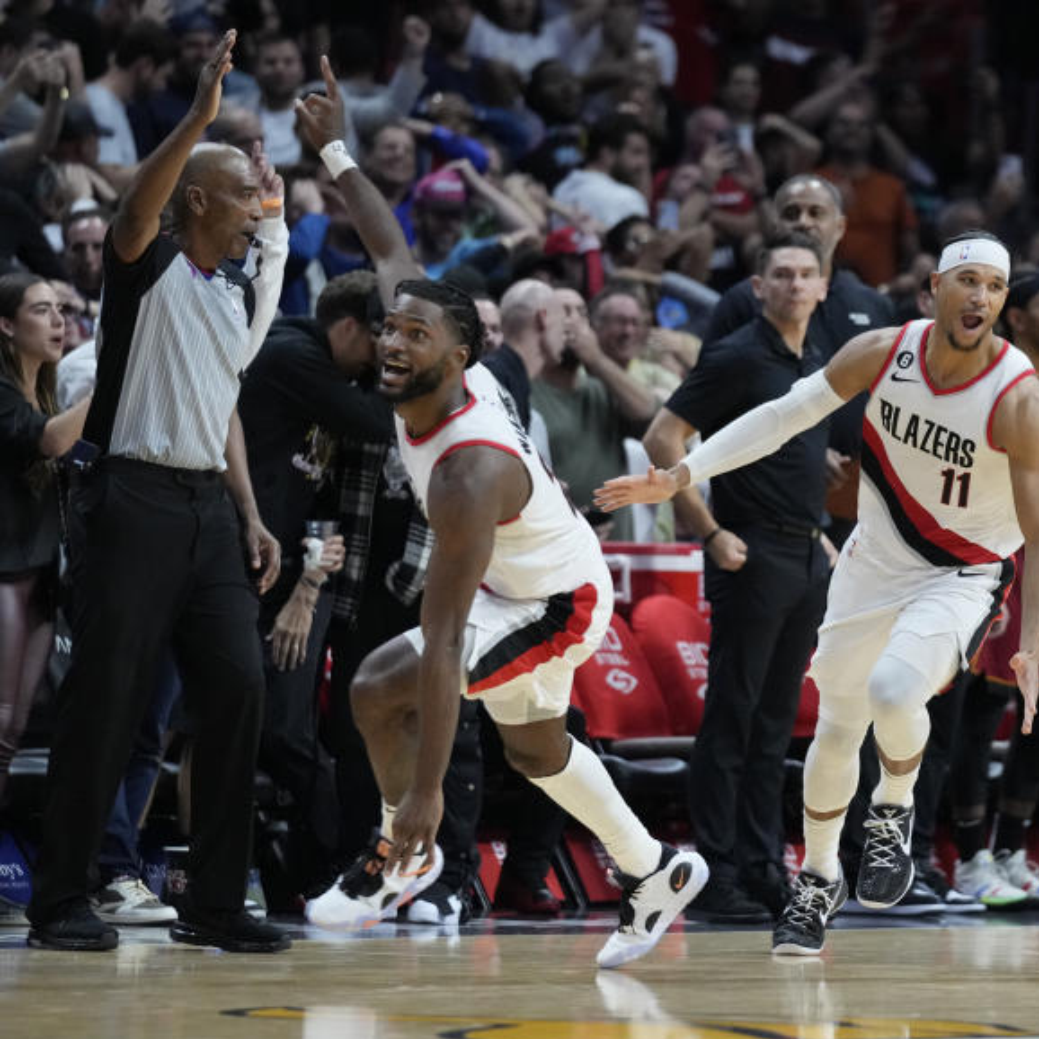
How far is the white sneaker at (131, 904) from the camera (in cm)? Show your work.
Opposite edges: (94, 909), (176, 911)
True size parallel to the image plane ≈ 28.3 cm
Size in the image = √((176 − 94)² + (911 − 909)²) = 82 px
Focal length ≈ 5060 px
Distance = focal length × true size ÷ size in the image = 5060 × 28.3 ÷ 82 = 1746.3 cm
